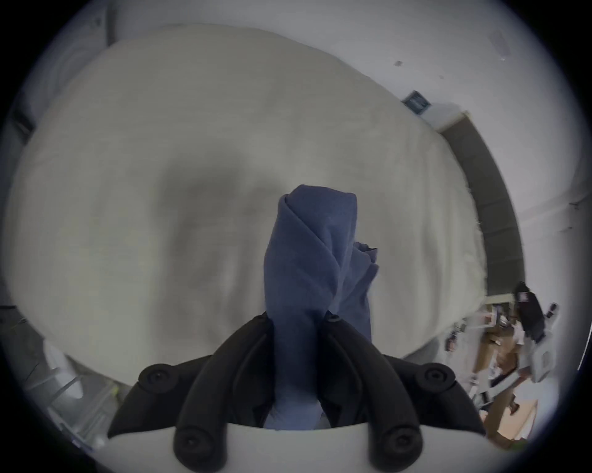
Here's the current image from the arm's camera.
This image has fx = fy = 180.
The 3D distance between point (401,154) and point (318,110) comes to 0.281 meters.
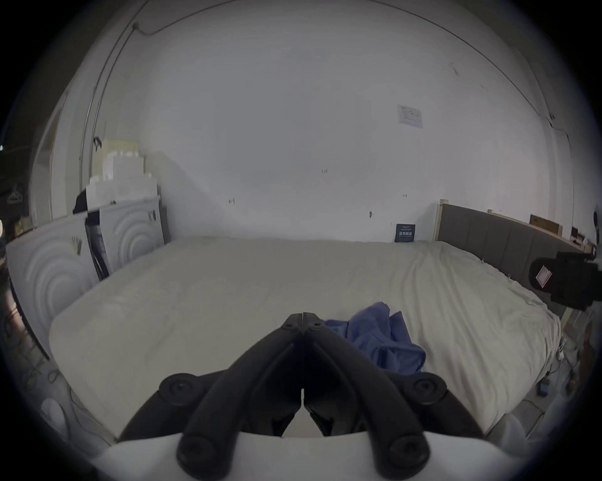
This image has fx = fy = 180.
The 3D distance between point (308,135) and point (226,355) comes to 1.229 meters.
